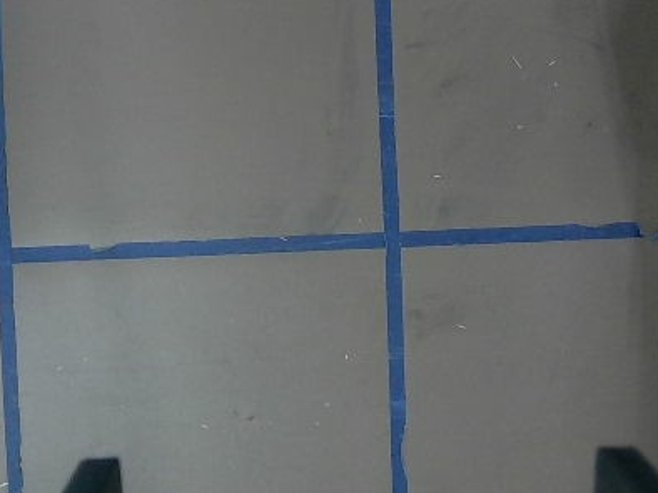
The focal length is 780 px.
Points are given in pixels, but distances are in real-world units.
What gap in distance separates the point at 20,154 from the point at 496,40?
30.0 cm

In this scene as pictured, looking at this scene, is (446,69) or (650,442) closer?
(446,69)

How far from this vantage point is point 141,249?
0.48 m

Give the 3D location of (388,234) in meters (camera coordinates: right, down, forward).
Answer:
(0.036, -0.007, 0.481)

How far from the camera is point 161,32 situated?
46.3 centimetres

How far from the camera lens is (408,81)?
470mm

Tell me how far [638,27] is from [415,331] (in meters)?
0.23

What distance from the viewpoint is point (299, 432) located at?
0.49 metres

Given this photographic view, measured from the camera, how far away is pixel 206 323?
48.5 cm

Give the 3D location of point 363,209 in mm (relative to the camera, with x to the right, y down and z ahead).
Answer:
(21, -23, 479)

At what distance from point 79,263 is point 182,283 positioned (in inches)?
2.59

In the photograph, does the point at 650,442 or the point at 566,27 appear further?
the point at 650,442

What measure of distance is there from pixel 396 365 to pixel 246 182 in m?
0.15

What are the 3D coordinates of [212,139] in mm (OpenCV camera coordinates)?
(-71, -66, 471)

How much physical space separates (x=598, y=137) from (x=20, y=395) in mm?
393

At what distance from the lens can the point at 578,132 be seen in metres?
0.48

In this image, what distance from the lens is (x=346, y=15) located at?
0.46 meters

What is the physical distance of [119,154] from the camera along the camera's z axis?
0.47 metres

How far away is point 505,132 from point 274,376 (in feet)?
0.68

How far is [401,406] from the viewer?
1.621 feet

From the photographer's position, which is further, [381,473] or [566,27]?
[381,473]
